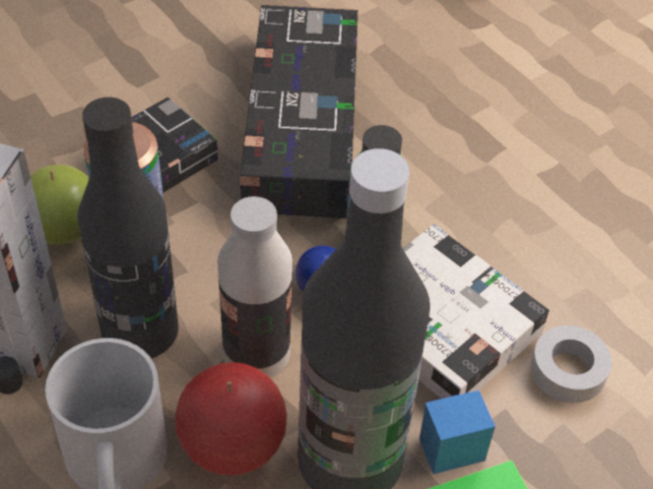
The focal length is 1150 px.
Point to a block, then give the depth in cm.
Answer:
(456, 432), 78.7 cm

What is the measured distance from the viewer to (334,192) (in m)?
0.945

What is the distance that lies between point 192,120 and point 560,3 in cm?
41.0

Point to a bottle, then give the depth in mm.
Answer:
(255,289), 779 mm

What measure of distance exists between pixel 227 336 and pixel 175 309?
0.054 metres

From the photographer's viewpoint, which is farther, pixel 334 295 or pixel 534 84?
pixel 534 84

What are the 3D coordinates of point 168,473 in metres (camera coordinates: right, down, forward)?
(-0.111, 0.162, 0.814)

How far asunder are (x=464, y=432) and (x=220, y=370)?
17.2 cm

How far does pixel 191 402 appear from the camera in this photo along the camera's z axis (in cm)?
77.7

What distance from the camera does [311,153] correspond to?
0.951m

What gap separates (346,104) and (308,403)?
1.115 feet

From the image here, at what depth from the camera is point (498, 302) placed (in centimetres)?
88.1

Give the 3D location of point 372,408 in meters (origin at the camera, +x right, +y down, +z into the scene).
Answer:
(0.028, 0.101, 0.705)

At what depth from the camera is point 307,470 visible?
2.616 feet

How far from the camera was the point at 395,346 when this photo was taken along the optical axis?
661 millimetres

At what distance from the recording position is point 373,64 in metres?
1.095

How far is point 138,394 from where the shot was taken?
821 millimetres

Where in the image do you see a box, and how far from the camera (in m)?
(301,111), 0.982 m

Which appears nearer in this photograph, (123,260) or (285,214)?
(123,260)

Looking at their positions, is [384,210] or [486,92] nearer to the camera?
[384,210]
